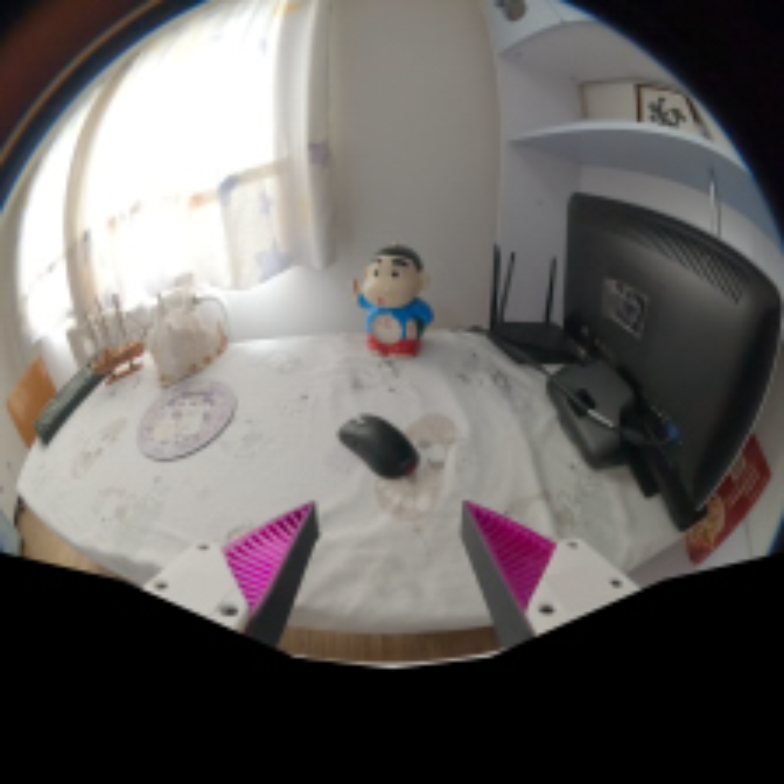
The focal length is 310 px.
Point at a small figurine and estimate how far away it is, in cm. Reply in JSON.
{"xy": [397, 323], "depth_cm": 58.2}
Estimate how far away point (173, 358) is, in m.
0.532
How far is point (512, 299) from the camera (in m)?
0.870
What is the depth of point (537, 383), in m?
0.568
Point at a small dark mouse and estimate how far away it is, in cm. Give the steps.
Location: (386, 453)
Edges: (366, 459), (393, 432)
Apparent size = sqrt((393 - 366)^2 + (459 - 432)^2) = 38 px
Actual size ≈ 5.2 cm
Depth = focal length * actual size / apparent size = 310 * 5.2 / 38 = 42.4 cm
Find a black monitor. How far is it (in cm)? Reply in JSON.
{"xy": [621, 267], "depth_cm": 32.0}
